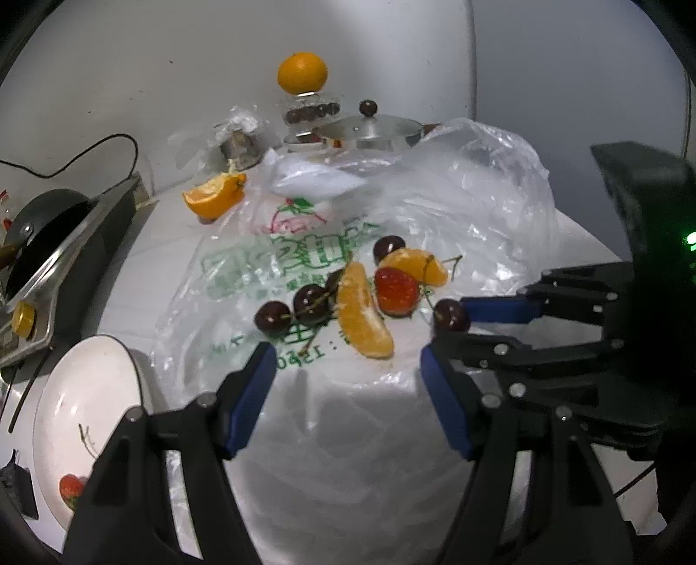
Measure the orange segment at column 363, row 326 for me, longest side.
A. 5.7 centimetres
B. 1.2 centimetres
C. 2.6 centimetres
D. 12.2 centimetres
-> A. 5.7 centimetres
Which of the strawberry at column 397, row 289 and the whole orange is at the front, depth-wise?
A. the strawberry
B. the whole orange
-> A. the strawberry
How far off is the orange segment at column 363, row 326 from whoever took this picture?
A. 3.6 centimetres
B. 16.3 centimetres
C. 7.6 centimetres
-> B. 16.3 centimetres
